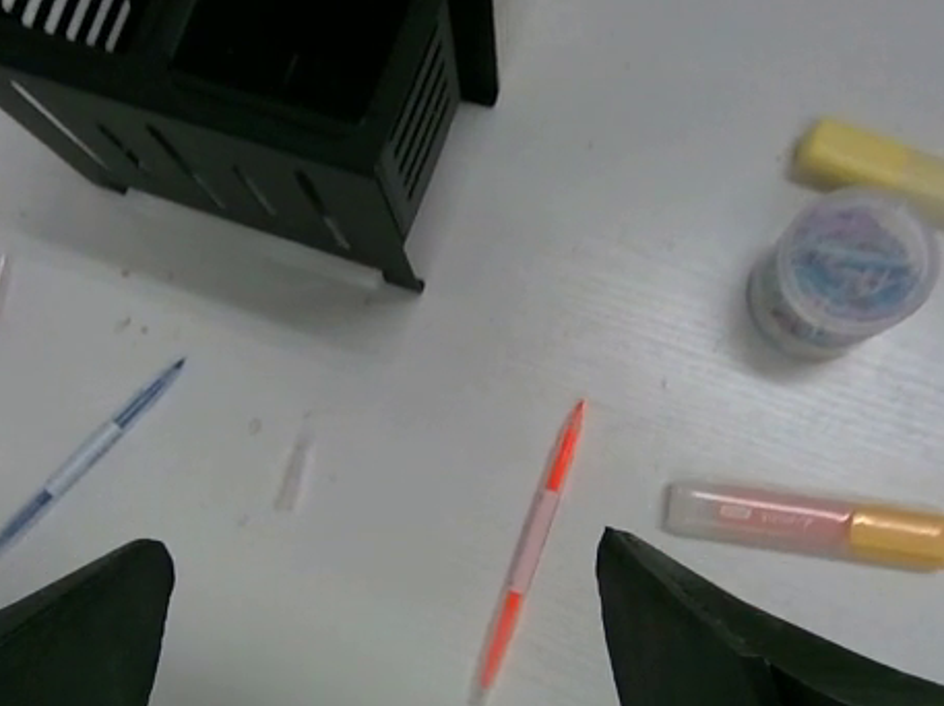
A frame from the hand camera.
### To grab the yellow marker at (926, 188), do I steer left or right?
right

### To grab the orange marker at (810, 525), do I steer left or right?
right

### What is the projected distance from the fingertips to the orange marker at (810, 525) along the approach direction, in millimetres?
119 mm

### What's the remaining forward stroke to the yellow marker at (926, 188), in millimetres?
233 mm

